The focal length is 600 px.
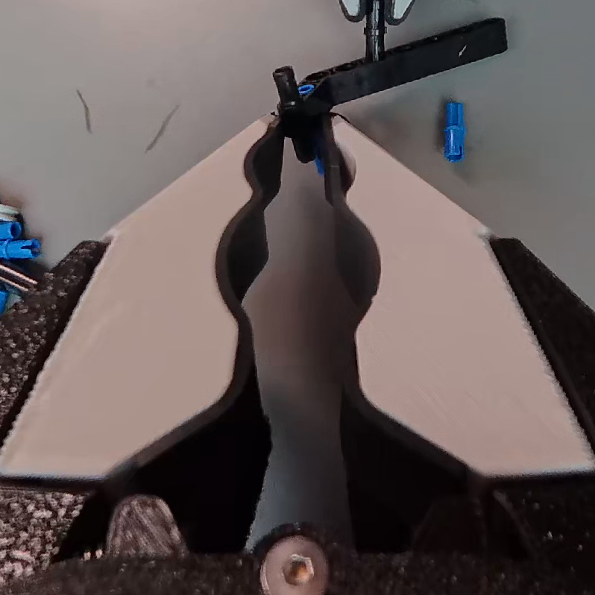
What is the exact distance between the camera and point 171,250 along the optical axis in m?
0.10

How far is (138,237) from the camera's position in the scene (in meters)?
0.10

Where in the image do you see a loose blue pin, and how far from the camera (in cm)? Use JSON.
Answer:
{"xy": [452, 130], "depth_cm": 14.7}

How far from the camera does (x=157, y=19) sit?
170 mm

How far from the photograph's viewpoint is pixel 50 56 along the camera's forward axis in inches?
6.84

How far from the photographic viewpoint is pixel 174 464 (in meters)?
0.07

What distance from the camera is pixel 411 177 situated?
0.11 m

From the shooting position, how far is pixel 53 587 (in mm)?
57

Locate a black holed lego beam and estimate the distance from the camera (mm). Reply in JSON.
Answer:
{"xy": [420, 57], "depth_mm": 148}

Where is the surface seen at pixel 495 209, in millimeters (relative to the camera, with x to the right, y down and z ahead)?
(51, -23, 150)

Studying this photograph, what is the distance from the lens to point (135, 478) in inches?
2.69
